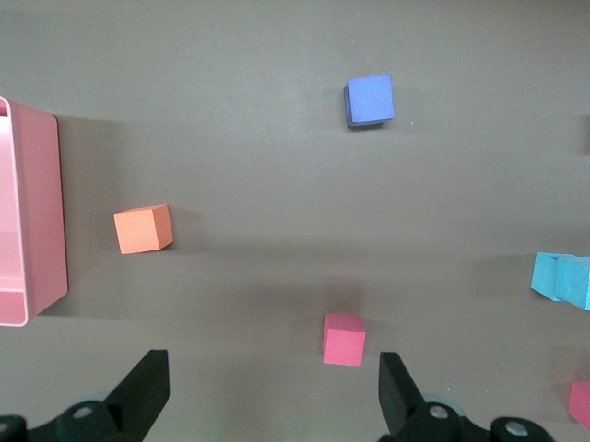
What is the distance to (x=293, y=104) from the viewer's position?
1.808ft

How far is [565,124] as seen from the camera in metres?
0.547

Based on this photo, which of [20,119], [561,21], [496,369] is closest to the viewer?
[20,119]

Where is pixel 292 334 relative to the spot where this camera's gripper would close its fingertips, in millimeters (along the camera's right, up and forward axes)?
(1, -127, 452)

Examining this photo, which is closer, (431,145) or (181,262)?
(431,145)

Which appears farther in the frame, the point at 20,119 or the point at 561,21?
the point at 561,21

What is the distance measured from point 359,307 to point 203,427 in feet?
1.204

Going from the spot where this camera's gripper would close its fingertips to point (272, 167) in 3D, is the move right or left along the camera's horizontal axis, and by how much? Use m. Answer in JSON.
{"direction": "left", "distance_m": 0.030}

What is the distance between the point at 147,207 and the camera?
1.870ft

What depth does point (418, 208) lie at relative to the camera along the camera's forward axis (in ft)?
1.884

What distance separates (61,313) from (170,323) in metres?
0.193

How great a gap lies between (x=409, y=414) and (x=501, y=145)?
55.7 cm

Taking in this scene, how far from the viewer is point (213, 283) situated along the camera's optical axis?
604 millimetres

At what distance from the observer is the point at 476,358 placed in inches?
24.30

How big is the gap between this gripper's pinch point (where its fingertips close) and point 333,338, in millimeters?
406

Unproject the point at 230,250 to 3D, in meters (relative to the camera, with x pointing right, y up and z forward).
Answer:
(-0.111, -0.041, 0.593)

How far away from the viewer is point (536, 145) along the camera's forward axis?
21.78 inches

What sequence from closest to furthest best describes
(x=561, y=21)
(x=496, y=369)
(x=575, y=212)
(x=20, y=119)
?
(x=20, y=119), (x=561, y=21), (x=575, y=212), (x=496, y=369)

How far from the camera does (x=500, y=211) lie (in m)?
0.572

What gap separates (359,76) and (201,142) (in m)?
0.264

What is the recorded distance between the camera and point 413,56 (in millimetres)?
535

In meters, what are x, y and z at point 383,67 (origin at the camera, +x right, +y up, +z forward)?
(0.129, 0.239, 0.539)

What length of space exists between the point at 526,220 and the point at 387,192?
23.1 centimetres

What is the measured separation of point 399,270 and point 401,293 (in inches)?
1.60

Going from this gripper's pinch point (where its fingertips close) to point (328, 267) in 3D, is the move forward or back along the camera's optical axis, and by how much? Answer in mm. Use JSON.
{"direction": "forward", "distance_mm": 430}

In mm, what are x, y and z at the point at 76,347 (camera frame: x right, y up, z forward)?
(-394, -219, 631)
